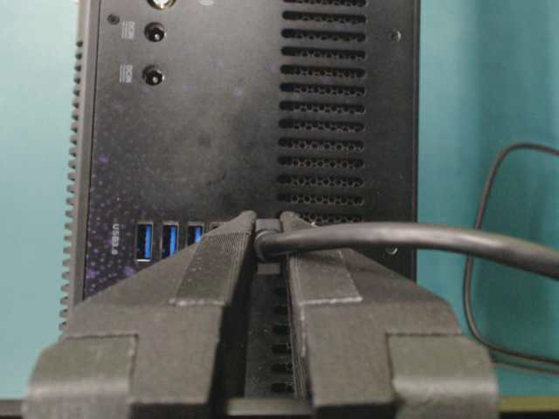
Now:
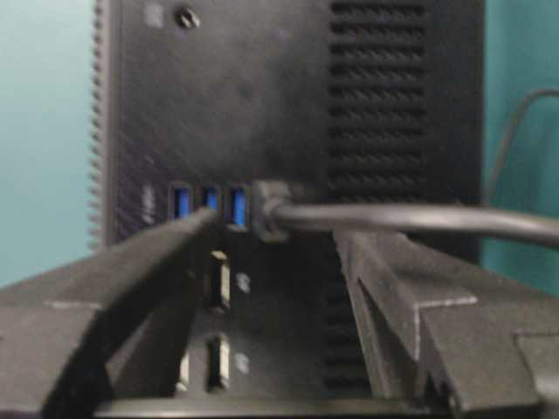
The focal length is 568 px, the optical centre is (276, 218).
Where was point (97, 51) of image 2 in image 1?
[77, 103]
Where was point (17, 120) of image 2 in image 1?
[18, 164]
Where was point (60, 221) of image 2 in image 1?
[53, 259]
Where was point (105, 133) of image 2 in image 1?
[77, 175]
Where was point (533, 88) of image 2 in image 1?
[504, 144]
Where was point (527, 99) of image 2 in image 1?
[499, 153]
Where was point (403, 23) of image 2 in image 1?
[345, 83]
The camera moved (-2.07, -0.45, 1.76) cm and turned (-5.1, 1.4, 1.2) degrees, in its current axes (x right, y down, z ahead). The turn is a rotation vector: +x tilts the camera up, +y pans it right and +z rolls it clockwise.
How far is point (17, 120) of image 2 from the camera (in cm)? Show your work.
Same point in image 1: (18, 164)
Lens distortion: small
Without the rotation = (18, 164) rotated by (5.1, -1.4, -1.2) degrees = (-4, 117)
Parallax in x = -4 - 17 = -21 px
Pixels from centre = -4 - 276 = -280 px
Depth = (focal length × move right - pixels from centre × move ahead) / parallax = (568 × (-2.07) - (-280) × 1.76) / (-21) = (-1175.76 - (-492.8)) / (-21) = -682.96 / (-21) = 32.5 cm
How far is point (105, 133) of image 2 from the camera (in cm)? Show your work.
Same point in image 1: (77, 175)
Lens distortion: small
Without the rotation = (77, 175) rotated by (5.1, -1.4, -1.2) degrees = (58, 127)
Parallax in x = 58 - 105 = -47 px
Pixels from centre = 58 - 276 = -218 px
Depth = (focal length × move right - pixels from centre × move ahead) / parallax = (568 × (-2.07) - (-218) × 1.76) / (-47) = (-1175.76 - (-383.68)) / (-47) = -792.08 / (-47) = 16.9 cm
